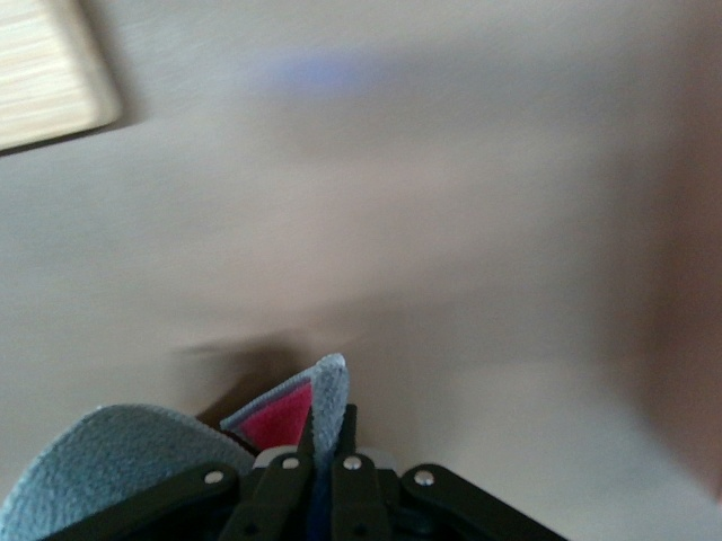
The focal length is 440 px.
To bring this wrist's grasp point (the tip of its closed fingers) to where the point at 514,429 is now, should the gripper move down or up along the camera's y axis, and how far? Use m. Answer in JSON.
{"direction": "down", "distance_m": 0.020}

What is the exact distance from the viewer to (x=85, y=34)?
13.3 cm

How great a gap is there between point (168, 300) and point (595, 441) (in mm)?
221

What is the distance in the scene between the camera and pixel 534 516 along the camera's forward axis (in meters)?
0.25

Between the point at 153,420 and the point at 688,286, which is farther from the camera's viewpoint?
the point at 688,286

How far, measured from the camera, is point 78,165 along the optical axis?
155 millimetres

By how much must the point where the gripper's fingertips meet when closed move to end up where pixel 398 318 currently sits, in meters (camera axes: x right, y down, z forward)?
(0.026, -0.040, 0.025)

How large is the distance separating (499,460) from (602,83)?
18.3 cm

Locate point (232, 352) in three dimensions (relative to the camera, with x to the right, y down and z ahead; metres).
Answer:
(-0.058, 0.035, 0.192)

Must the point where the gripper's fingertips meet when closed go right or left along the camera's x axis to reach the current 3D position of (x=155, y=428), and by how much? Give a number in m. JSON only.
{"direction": "left", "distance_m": 0.056}

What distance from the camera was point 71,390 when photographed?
0.640 feet

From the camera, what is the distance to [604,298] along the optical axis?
191 millimetres

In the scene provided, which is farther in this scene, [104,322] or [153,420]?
[104,322]

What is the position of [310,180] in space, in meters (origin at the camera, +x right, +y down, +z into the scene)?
(-0.020, -0.034, 0.162)

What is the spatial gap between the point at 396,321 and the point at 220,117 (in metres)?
0.11

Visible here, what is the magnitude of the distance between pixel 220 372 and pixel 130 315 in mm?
45

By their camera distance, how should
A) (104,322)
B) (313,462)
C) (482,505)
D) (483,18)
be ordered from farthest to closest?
1. (104,322)
2. (483,18)
3. (313,462)
4. (482,505)

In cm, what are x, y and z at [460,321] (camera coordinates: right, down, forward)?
(4.2, 2.2, 19.1)

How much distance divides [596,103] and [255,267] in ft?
0.47

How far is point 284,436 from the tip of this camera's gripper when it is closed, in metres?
0.02

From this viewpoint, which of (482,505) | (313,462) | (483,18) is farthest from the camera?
(483,18)

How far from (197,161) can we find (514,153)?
0.382 feet

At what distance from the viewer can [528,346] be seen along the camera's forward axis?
0.653ft

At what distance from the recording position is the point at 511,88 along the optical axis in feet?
0.50

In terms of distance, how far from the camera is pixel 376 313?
18.7 centimetres

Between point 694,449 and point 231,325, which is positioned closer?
point 231,325

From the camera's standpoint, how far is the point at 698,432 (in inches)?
8.98
